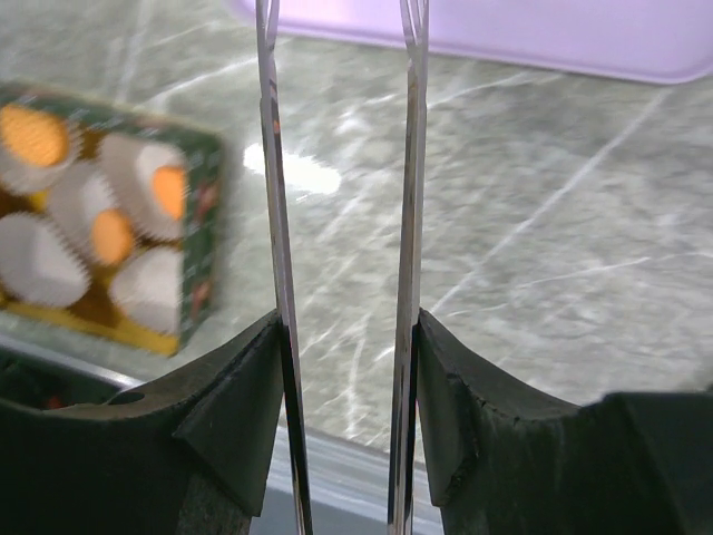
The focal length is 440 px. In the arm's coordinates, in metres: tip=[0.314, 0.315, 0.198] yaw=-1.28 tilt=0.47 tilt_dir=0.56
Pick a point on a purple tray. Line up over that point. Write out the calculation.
Purple tray: pixel (657, 41)
Going straight down, the gripper lands at: (394, 186)
Offset right in the image: about 0.153 m
Offset up in the image: about 0.092 m
Image right, in the arm's axes = (cos(yaw), sin(yaw)) = (cos(-1.28), sin(-1.28)) = (0.287, -0.958)
Image up, in the arm's axes = (-sin(yaw), cos(yaw)) = (0.958, 0.287)
Move = offset right * image right + offset up * image up = 0.153 * (0.287, -0.958) + 0.092 * (0.958, 0.287) = (0.132, -0.120) m
Goal = tip + move = (0.314, 0.315) + (0.132, -0.120) = (0.446, 0.195) m
Length of the move = sqrt(0.132^2 + (-0.120)^2) = 0.178 m
Lined up before moving (within 0.02 m)? 0.178 >= 0.02, so no
